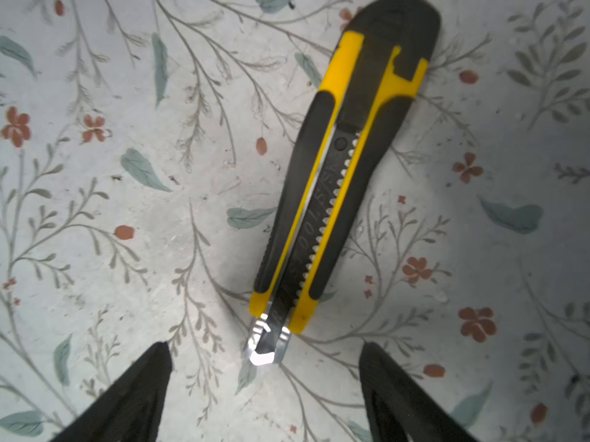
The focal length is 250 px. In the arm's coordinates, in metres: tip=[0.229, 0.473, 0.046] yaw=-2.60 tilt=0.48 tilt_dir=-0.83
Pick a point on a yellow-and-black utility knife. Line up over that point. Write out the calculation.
Yellow-and-black utility knife: at (340, 172)
Spot straight below the gripper: (268, 328)
Gap right in the picture ≈ 0.031 m
Gap up in the picture ≈ 0.068 m
Picture right, in the arm's axes = (cos(yaw), sin(yaw)) = (cos(-2.60), sin(-2.60)) = (-0.857, -0.516)
Picture up, in the arm's axes = (-sin(yaw), cos(yaw)) = (0.516, -0.857)
Move = gap right · picture right + gap up · picture up = 0.031 · (-0.857, -0.516) + 0.068 · (0.516, -0.857) = (0.009, -0.074) m
Target = tip + move = (0.229, 0.473) + (0.009, -0.074) = (0.238, 0.399) m
Distance to move = √(0.009² + (-0.074)²) = 0.075 m
Lined up to begin with (within 0.02 m)? 0.075 ≥ 0.02, so no
